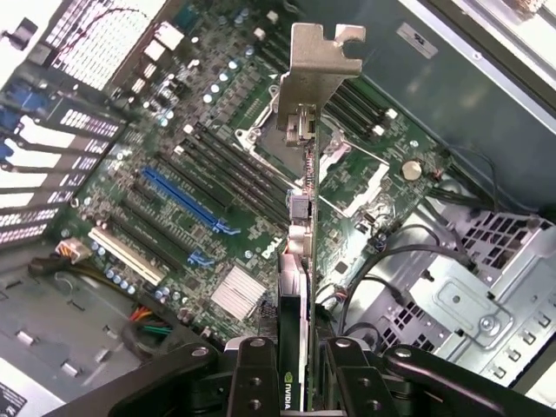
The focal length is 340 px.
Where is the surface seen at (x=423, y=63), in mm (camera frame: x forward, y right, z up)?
(251, 108, 110)

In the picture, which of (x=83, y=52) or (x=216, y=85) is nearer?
(x=83, y=52)

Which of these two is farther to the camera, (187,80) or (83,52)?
(187,80)

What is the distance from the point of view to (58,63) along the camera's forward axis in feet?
0.79

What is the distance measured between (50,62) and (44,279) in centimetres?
18.8

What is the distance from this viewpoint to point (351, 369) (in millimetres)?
88

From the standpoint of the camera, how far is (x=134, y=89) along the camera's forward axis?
1.076ft

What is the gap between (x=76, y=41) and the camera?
0.771ft

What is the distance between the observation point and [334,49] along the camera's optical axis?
107mm

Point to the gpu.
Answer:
(308, 95)

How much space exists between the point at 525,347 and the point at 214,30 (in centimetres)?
40.4

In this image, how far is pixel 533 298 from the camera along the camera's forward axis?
0.28m

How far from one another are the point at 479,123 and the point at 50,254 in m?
0.41

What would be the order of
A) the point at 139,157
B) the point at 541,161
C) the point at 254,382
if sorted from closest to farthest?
the point at 254,382 < the point at 541,161 < the point at 139,157

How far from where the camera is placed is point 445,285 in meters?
0.28

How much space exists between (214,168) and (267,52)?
0.13 metres

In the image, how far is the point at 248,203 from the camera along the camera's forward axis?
0.32 meters

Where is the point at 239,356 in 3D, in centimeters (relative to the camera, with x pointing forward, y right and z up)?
(9.6, -1.1, -4.1)
